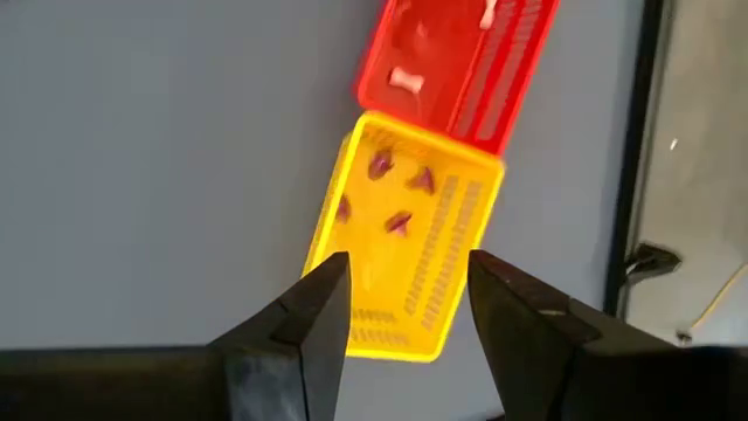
Q: Direction in the image for moving the red basket at (455, 59) to the yellow basket at (402, 234)? Answer up or down.
A: down
Q: Determine whether the gripper fingers lie to the left or right of the red basket at (455, 59) in image coordinates.
A: left
Q: Will the fingertips go beyond the yellow basket at (402, 234) if the gripper is pushed forward 14 centimetres?
A: no
